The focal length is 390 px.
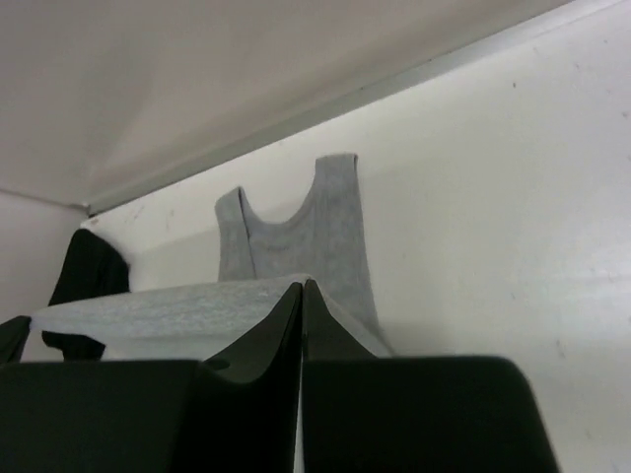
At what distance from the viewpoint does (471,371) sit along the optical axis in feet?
0.108

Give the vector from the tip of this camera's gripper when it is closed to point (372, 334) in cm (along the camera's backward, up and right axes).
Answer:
(-19.3, -6.4, 5.3)

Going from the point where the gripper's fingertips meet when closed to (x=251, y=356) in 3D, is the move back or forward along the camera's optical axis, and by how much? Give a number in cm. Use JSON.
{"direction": "back", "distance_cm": 6.9}

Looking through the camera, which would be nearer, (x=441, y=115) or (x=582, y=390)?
(x=582, y=390)

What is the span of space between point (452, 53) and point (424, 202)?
0.463 ft

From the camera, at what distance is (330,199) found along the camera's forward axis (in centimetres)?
40.0

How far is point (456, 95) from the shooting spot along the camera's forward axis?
342 mm

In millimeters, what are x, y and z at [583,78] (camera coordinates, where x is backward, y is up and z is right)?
(-286, 121, 199)

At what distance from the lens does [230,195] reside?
489 millimetres

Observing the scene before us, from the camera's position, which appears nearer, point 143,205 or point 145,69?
point 145,69

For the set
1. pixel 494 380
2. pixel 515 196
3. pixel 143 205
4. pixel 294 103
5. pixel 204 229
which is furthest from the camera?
pixel 143 205

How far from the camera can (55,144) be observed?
1.723 ft

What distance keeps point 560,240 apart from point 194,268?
16.16 inches

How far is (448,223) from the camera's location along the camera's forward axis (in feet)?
1.069

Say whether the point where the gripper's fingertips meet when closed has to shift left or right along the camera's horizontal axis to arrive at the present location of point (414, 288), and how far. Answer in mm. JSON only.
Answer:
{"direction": "right", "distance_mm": 88}

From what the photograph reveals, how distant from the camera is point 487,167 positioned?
31.5 cm

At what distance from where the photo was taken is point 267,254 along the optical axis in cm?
43.7

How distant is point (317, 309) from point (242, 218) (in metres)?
0.371

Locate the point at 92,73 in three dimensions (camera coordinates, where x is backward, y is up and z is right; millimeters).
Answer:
(-382, 166, -224)

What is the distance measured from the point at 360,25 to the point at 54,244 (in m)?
0.736

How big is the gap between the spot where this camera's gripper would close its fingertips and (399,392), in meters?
0.118

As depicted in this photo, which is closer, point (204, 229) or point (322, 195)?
point (322, 195)

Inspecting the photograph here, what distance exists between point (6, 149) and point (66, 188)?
0.159 metres

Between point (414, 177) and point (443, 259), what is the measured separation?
0.261 feet

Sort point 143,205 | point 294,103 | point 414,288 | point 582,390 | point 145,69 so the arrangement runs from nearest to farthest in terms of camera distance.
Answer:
point 582,390, point 414,288, point 145,69, point 294,103, point 143,205

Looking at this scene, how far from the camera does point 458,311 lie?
1.010 ft

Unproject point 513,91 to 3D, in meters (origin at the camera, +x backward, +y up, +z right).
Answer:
(-0.314, 0.122, 0.160)
